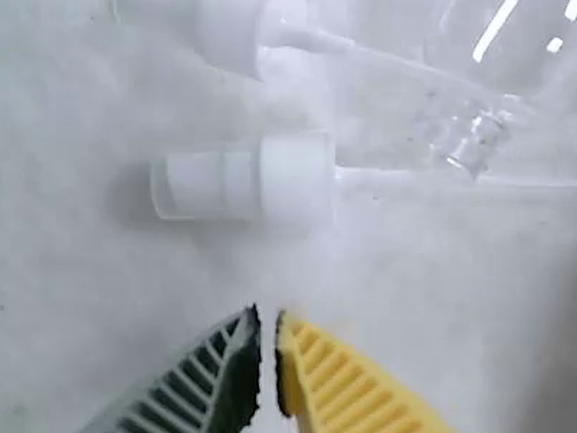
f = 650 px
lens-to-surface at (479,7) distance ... 15.8 centimetres
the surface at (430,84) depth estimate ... 15.8 centimetres
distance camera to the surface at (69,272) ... 15.8 centimetres
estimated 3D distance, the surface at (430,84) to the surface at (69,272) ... 9.8 centimetres
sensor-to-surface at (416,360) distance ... 15.6 centimetres
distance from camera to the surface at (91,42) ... 15.9 centimetres
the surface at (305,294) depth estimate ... 15.7 centimetres
